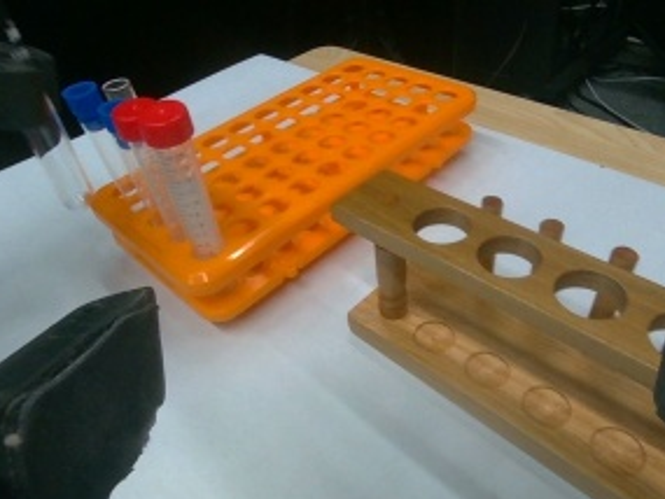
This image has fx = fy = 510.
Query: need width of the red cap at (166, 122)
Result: around 1.8 cm
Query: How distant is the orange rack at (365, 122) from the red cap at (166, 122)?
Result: around 16.6 cm
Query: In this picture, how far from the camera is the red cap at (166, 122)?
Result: around 20.0 cm
